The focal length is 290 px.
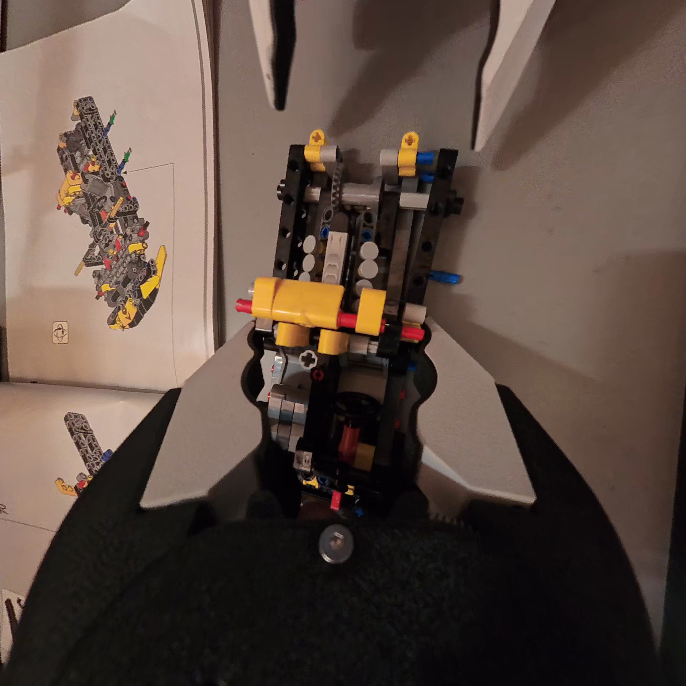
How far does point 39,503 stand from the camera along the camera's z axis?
0.672 feet

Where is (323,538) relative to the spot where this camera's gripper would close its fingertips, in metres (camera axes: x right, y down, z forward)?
(-0.004, 0.049, -0.102)

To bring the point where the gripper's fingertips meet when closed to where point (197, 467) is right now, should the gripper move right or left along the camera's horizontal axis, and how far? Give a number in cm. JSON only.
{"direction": "left", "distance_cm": 3.3}

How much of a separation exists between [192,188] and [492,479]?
0.22 metres

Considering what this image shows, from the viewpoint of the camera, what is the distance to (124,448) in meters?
0.07

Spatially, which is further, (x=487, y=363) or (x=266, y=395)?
(x=266, y=395)

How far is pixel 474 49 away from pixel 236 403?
0.20 m

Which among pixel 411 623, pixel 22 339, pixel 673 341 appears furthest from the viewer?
pixel 22 339

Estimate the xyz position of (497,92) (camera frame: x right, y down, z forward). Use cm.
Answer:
(5.6, -9.0, 10.4)

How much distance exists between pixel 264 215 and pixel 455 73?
0.12m

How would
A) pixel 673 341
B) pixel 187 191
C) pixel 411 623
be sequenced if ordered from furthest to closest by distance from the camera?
pixel 187 191 → pixel 673 341 → pixel 411 623

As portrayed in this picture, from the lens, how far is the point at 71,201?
0.685ft

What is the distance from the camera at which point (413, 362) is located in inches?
5.62

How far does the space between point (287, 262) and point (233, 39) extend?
0.15m

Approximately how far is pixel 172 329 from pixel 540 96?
0.24m

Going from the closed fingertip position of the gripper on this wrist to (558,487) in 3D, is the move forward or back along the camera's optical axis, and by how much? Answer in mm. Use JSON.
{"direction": "back", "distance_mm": 90}

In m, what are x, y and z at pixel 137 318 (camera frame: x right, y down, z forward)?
(-0.140, -0.017, 0.195)

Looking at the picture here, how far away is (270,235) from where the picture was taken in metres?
0.17

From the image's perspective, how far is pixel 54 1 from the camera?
21.0 cm

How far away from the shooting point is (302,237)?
151mm

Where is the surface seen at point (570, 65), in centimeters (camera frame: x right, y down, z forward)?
(10.5, -12.9, 13.4)

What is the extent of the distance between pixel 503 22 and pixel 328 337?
113mm

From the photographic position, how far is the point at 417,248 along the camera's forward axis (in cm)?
13.0

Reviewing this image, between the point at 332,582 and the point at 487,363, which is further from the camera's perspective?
the point at 487,363

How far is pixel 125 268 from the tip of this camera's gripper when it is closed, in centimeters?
16.0

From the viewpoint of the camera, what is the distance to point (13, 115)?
22.1 cm

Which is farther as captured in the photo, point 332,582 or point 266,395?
point 266,395
